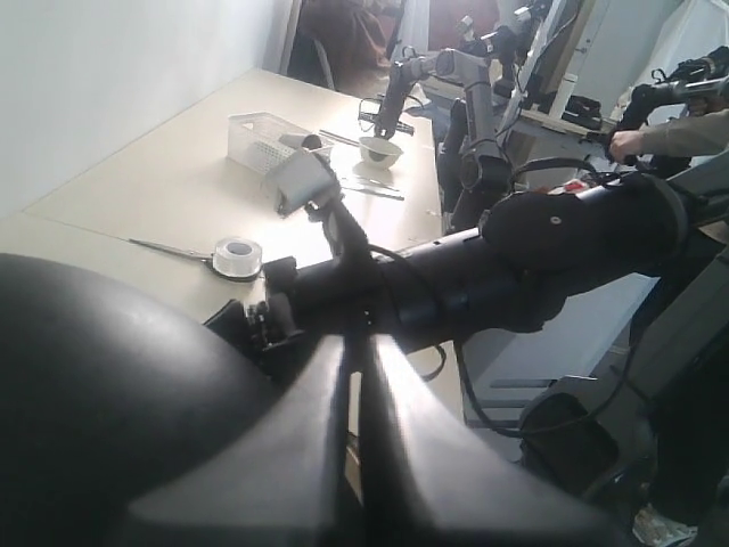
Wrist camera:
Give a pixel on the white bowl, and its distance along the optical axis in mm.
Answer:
x=378, y=152, 1283 mm
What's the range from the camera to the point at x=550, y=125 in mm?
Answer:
About 2237 mm.
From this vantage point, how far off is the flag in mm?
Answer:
Not in view.
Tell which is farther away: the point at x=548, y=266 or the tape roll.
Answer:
The tape roll.
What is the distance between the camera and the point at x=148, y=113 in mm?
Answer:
About 1101 mm.
